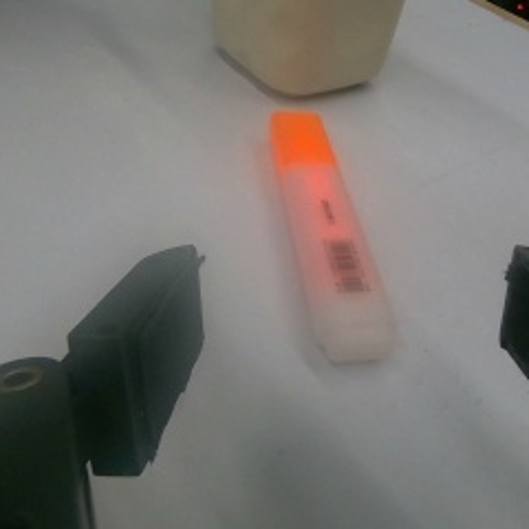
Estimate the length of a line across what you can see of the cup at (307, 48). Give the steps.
Actual size ≈ 9.0 cm
Edges: (221, 48), (389, 48)
Size in the image = 389 - 221 = 168 px
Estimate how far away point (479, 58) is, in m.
0.348
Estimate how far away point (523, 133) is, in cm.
27.9
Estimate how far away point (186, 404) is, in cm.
12.8
